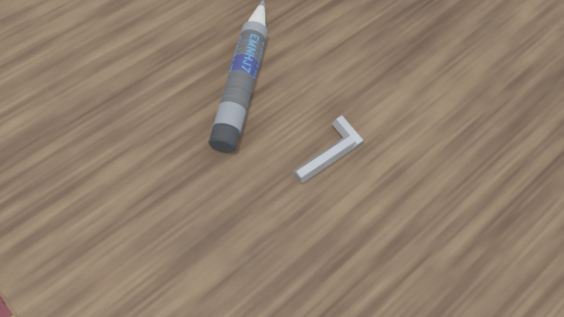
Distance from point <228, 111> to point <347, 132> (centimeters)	8
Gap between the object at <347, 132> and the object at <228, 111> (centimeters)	4
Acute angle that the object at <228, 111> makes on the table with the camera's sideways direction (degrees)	78
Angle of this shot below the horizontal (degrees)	64
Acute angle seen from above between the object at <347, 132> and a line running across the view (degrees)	38
